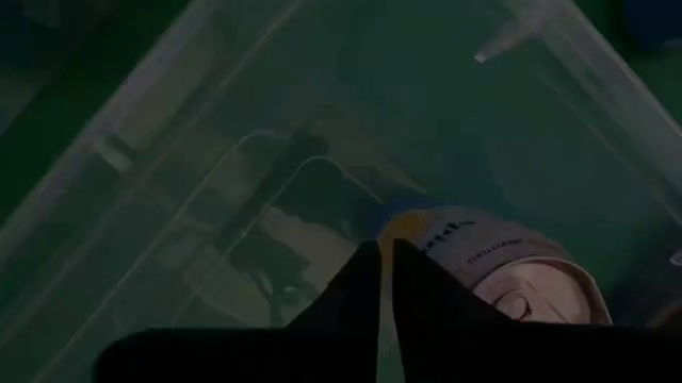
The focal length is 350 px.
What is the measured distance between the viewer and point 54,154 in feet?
0.646

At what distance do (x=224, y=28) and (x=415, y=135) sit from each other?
5.15 inches

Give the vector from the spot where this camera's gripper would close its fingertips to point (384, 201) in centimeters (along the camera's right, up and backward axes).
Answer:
(1.5, 1.3, -11.2)

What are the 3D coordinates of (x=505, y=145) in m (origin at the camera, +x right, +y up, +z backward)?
(0.108, 0.032, -0.231)

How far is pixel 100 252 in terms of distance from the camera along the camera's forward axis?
207mm

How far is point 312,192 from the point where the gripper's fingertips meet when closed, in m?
0.112

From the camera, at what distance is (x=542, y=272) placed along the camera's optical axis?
0.118m

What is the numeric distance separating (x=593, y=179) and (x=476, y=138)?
0.091 metres

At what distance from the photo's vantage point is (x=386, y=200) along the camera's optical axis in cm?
22.2

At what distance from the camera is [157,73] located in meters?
0.199

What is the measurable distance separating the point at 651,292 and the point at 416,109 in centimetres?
21.6

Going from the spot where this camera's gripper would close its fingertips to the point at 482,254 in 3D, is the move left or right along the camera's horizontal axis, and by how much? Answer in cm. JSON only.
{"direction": "right", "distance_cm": 3.8}

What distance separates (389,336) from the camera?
0.767ft

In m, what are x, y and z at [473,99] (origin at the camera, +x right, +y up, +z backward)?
(0.084, 0.061, -0.226)

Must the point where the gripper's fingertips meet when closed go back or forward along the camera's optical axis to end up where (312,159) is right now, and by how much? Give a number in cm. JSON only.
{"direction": "forward", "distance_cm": 10.4}

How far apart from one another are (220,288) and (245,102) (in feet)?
0.378

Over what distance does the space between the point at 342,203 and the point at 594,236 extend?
0.182 m

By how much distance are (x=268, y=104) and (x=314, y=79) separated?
3.2 cm

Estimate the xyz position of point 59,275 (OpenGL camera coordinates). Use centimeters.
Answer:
(-17.0, -4.9, -20.6)

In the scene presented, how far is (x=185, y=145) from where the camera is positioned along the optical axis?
0.204 m

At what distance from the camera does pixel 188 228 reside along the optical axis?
0.210 m

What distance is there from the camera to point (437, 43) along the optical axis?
8.62 inches
